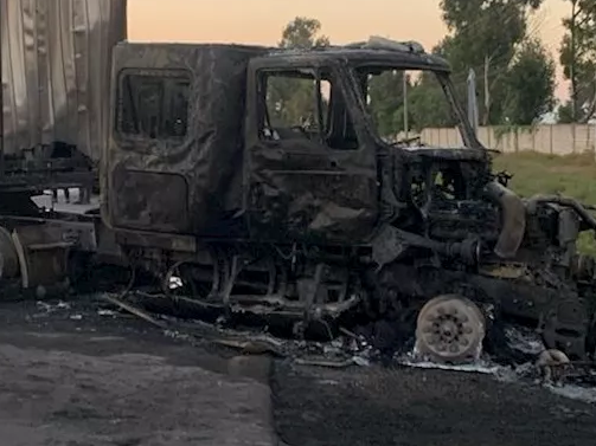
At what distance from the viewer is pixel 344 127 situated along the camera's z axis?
7.90m

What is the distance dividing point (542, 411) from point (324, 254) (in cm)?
212

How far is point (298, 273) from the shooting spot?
8.37 meters

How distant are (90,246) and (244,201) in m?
2.03

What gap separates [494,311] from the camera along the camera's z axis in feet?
25.5

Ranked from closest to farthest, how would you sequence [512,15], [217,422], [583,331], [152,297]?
[217,422] < [583,331] < [152,297] < [512,15]

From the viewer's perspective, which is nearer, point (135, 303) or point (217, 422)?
point (217, 422)

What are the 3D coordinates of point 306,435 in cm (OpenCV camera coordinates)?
(3, 122, 598)

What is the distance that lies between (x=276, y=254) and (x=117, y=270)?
2.34 m

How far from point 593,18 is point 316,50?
4597cm

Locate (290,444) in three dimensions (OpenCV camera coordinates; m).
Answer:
(-0.05, 1.23, 5.82)

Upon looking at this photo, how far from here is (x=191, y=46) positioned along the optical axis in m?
8.37

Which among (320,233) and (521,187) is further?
(521,187)

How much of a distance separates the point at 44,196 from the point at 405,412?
219 inches

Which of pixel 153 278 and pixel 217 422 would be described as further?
pixel 153 278

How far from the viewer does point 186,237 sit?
8614 mm

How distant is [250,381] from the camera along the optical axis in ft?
23.2

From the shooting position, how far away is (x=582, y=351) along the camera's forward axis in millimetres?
7636

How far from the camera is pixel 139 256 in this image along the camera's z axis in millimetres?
9140

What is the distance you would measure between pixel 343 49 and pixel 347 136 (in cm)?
73

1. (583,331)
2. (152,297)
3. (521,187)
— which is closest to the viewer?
(583,331)

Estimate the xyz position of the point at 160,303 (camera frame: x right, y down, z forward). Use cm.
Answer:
(-123, 72, 910)

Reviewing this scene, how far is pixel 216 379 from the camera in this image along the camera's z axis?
7.10 meters
